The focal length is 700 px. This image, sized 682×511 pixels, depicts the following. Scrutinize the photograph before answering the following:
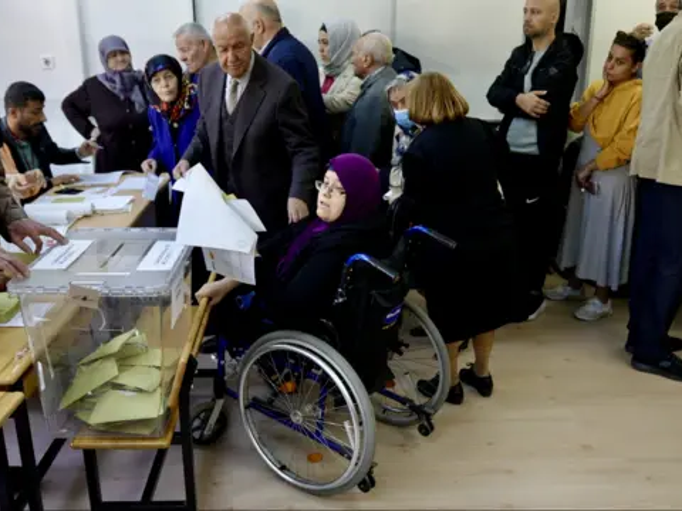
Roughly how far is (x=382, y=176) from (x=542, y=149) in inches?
29.8

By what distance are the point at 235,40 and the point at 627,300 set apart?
2.49 metres

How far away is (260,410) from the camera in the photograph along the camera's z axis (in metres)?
2.24

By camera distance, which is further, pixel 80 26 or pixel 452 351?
pixel 80 26

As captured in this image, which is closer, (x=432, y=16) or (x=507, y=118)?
(x=507, y=118)

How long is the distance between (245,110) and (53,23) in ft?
8.44

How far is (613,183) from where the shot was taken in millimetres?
3326

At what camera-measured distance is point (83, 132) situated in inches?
151

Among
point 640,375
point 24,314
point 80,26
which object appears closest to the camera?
point 24,314

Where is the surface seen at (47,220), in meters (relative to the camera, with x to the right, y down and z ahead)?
(-1.13, -0.13, 2.68)

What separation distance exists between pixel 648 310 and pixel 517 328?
656 mm

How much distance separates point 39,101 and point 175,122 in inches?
23.5

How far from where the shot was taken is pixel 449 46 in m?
4.63

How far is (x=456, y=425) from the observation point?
256 centimetres

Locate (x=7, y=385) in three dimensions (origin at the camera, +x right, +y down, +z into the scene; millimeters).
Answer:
(-733, 286, 1523)

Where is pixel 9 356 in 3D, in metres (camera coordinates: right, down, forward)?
(-0.77, 0.24, 1.61)

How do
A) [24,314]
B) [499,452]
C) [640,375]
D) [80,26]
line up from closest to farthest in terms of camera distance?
1. [24,314]
2. [499,452]
3. [640,375]
4. [80,26]

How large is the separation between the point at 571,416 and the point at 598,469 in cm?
33

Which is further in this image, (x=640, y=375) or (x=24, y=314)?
(x=640, y=375)

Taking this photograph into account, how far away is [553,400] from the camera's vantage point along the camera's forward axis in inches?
107

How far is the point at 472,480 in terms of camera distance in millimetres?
2246

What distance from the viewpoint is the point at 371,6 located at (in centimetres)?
456

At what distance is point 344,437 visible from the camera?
7.69 ft
